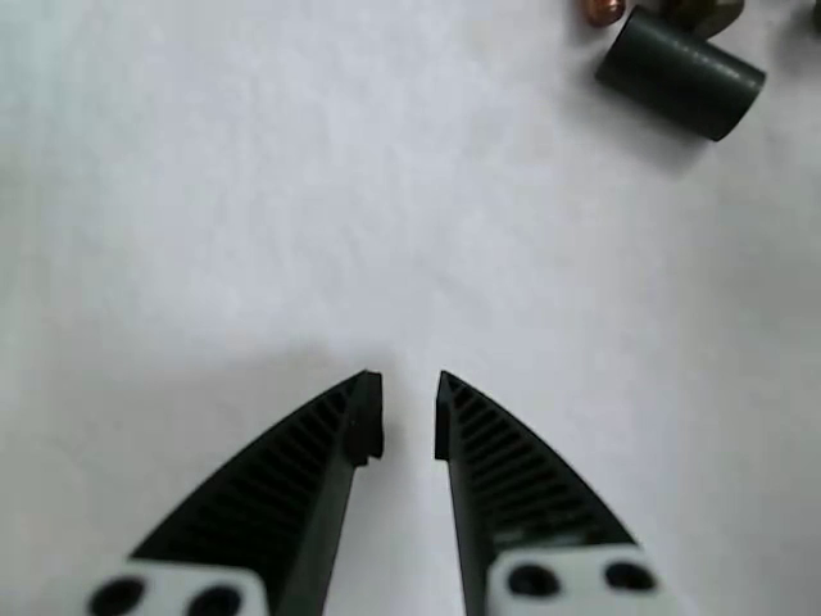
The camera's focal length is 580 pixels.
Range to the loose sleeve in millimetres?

approximately 131 millimetres

